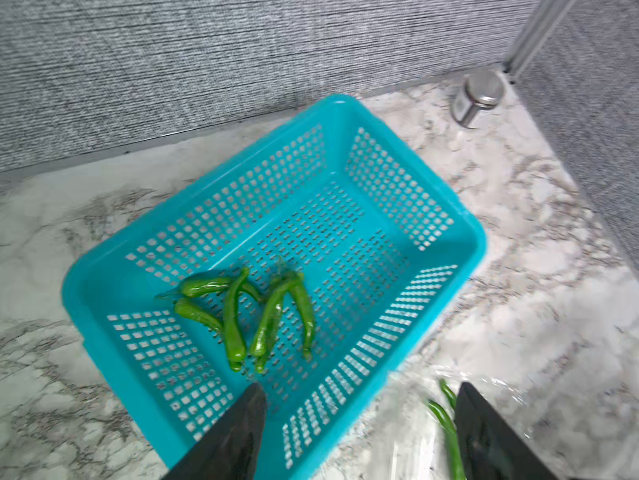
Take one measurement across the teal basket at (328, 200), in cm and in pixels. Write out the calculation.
Real span: about 26.4 cm
Edge pixels: (204, 176), (366, 406)
Apparent span = sqrt((366 - 204)^2 + (406 - 176)^2) = 281 px
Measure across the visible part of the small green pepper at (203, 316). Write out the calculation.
Real span: about 5.9 cm
Edge pixels: (174, 302), (223, 326)
Apparent span = sqrt((223 - 174)^2 + (326 - 302)^2) = 55 px
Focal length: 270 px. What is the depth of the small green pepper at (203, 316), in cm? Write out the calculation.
Distance from the camera = focal length * real span / apparent span = 270 * 5.9 / 55 = 29.0 cm
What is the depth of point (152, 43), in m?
0.325
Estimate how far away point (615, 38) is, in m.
0.427
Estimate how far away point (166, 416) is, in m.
0.217
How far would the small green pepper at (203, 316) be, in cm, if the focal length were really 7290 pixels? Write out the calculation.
Distance from the camera = focal length * real span / apparent span = 7290 * 5.9 / 55 = 782.0 cm
